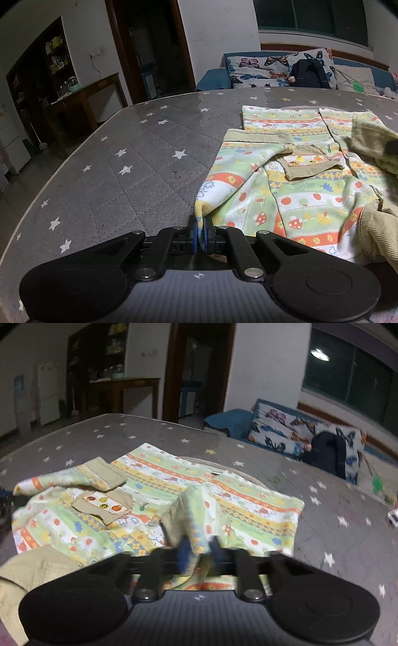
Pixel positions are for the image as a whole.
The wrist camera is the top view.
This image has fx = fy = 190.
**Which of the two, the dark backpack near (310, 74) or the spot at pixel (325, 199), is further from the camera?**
Between the dark backpack near (310, 74) and the spot at pixel (325, 199), the one lying at greater depth is the dark backpack near (310, 74).

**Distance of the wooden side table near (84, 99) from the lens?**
As far as I can tell, the wooden side table near (84, 99) is 141.1 centimetres from the camera.

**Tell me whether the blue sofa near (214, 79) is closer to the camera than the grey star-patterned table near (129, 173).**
No

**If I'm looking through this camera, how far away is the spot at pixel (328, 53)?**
In camera coordinates, the spot at pixel (328, 53) has a depth of 121.8 centimetres.

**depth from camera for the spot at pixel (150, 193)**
Measured from the camera, the spot at pixel (150, 193) is 22.3 centimetres away.

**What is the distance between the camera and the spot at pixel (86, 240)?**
The distance from the camera to the spot at pixel (86, 240) is 17.7 centimetres.

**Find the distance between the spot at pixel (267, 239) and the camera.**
The spot at pixel (267, 239) is at a depth of 8.5 centimetres.

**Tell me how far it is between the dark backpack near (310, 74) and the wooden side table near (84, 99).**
A straight line from the dark backpack near (310, 74) to the wooden side table near (84, 99) would be 203.3 centimetres long.

